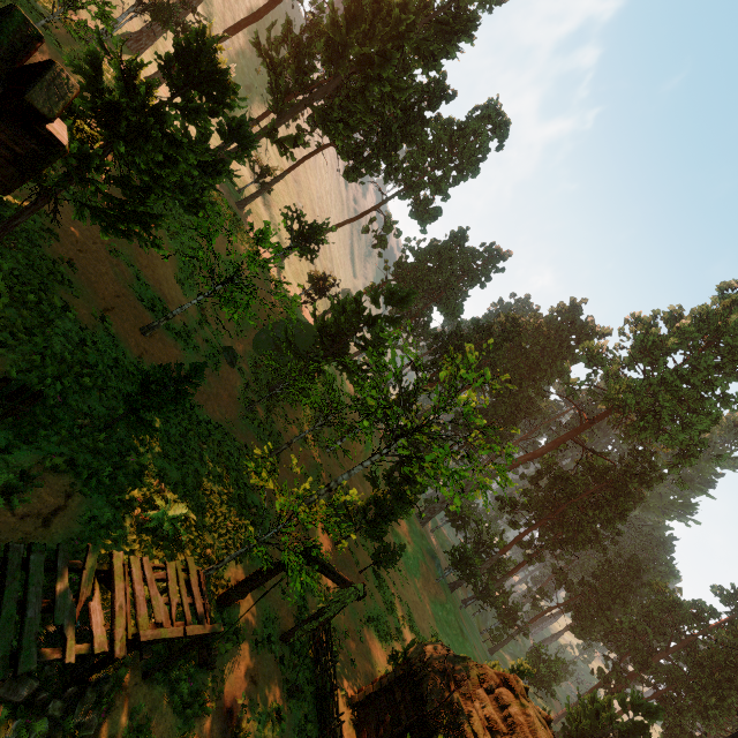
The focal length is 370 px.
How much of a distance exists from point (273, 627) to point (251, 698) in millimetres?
2685

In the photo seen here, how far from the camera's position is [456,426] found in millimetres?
57031

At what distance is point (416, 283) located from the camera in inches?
1959

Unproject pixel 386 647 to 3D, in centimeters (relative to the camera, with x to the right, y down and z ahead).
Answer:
(108, 1678, 2223)

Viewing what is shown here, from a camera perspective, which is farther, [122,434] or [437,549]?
[437,549]

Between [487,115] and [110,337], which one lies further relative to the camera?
[487,115]

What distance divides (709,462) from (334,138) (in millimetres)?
89492

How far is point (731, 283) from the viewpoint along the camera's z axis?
47562 millimetres

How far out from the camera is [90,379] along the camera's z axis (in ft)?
39.1

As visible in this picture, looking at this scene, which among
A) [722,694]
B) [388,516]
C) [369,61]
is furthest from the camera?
[722,694]

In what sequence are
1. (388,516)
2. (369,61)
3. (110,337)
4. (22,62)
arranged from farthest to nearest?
(369,61) → (388,516) → (110,337) → (22,62)

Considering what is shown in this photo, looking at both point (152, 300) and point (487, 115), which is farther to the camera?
point (487, 115)

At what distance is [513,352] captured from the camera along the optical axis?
192 feet

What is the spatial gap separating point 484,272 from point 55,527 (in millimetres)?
56661

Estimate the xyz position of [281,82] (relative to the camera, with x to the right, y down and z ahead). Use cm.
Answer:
(-703, -2314, 2980)

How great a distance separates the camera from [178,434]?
15.1 m

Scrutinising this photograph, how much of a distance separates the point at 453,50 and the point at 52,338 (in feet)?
121

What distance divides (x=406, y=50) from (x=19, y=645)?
42.1 metres

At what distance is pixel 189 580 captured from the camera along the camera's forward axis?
8711 mm

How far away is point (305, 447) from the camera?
2883 cm

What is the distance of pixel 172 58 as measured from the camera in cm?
977

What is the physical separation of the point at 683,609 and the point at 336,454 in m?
48.4

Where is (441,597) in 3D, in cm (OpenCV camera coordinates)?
(758, 2408, 3881)
